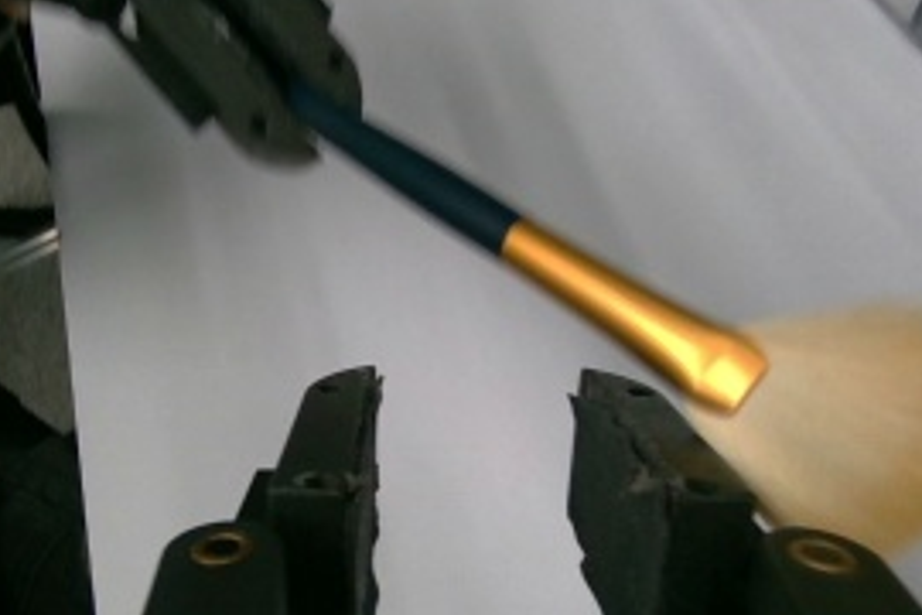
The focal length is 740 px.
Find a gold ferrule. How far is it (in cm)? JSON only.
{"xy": [698, 353], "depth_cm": 7.9}
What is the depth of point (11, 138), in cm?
127.2
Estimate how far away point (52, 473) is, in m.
0.355
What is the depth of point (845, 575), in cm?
6.4
